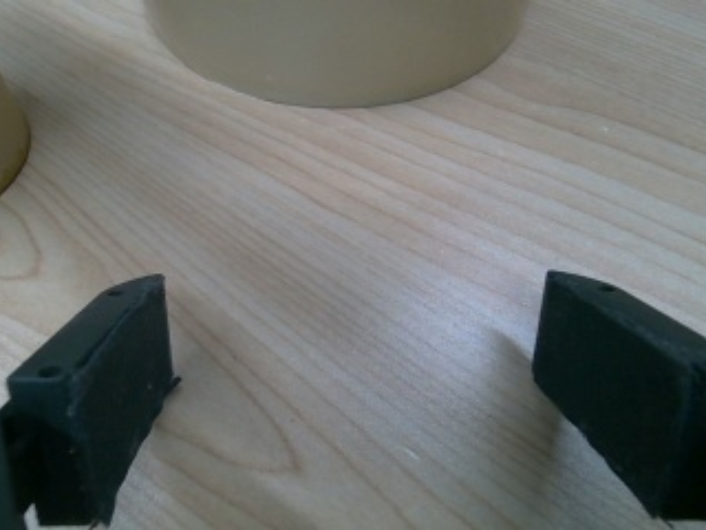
From the camera's point of view, is the point at column 676, row 93 or the point at column 47, row 303 farther away?
Answer: the point at column 676, row 93
How far from the camera would you say the point at column 532, row 188 is in millimeters? Roughly is fine.
Answer: Maybe 130mm.
Measure the point at column 676, row 93 to the point at column 155, row 173, straight line. Report lengths in millimeters. Roughly is fine.
Answer: Looks like 154mm.
What is the distance between the camera and the point at column 155, row 173 in millimeters? Roughly is fine.
Answer: Somewhere near 124mm.
What depth does the camera see the point at column 550, row 235 at in millimeters? Roughly is fine.
Answer: Depth: 123mm.
